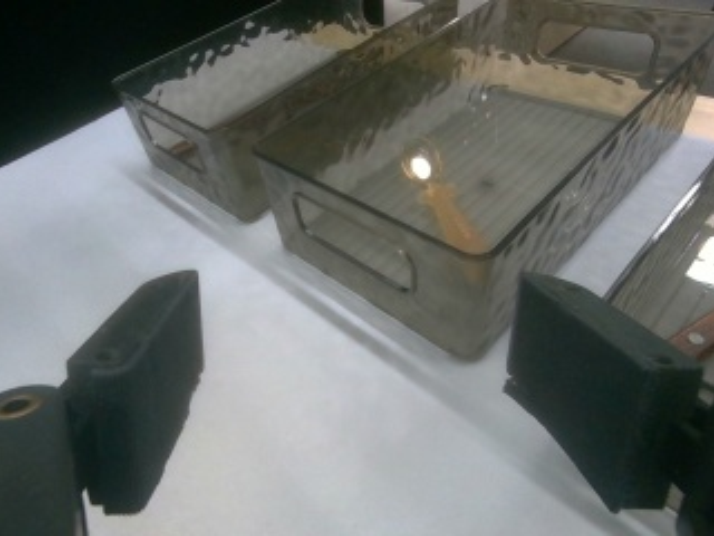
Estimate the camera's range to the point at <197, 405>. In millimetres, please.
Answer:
247 millimetres
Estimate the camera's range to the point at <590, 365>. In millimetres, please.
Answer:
79 millimetres
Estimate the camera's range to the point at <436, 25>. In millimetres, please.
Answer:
396 millimetres
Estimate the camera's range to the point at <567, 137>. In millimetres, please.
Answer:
371 millimetres
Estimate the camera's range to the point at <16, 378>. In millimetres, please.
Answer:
269 millimetres
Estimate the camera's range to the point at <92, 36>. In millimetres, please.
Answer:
551 millimetres
